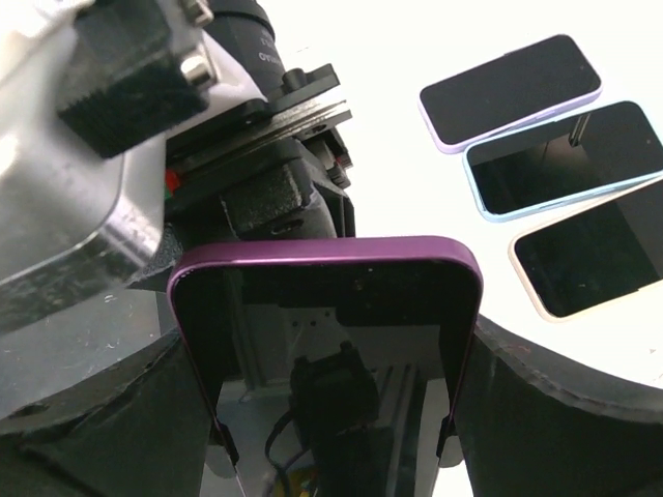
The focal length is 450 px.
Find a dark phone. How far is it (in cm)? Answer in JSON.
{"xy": [657, 232], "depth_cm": 34.1}
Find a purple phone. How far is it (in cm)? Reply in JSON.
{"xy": [324, 323], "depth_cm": 11.0}
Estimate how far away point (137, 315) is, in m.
0.43
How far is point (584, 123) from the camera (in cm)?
38.0
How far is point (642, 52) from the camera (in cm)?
39.4
